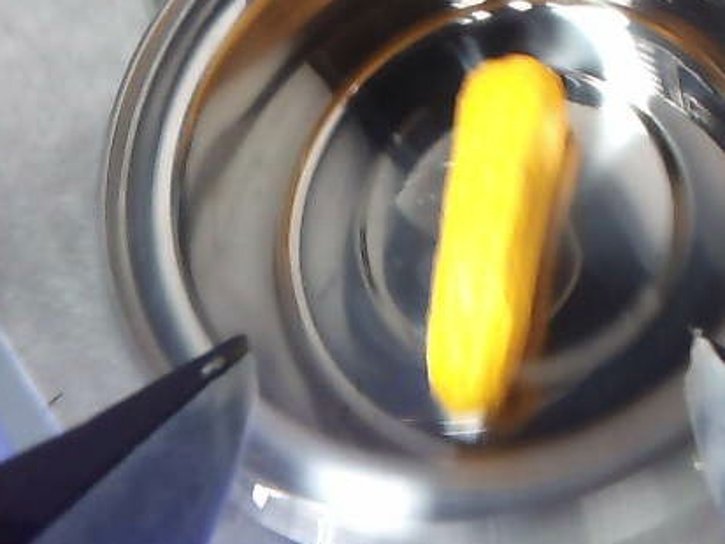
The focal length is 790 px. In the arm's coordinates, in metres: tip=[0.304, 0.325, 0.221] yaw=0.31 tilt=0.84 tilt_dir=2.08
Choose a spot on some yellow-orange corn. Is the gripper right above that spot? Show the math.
Yellow-orange corn: pixel (501, 232)
Spot straight below the gripper: (534, 434)
Error right in the image ≈ -0.014 m
Error up in the image ≈ 0.072 m
Image right, in the arm's axes = (cos(yaw), sin(yaw)) = (cos(0.31), sin(0.31)) = (0.952, 0.305)
Image up, in the arm's axes = (-sin(yaw), cos(yaw)) = (-0.305, 0.952)
Move = error right × image right + error up × image up = -0.014 × (0.952, 0.305) + 0.072 × (-0.305, 0.952) = (-0.035, 0.064) m
Target = tip + move = (0.304, 0.325) + (-0.035, 0.064) = (0.269, 0.389) m
Length of the move = √((-0.035)² + 0.064²) = 0.073 m
Lined up (within 0.02 m)? 0.073 ≥ 0.02, so no
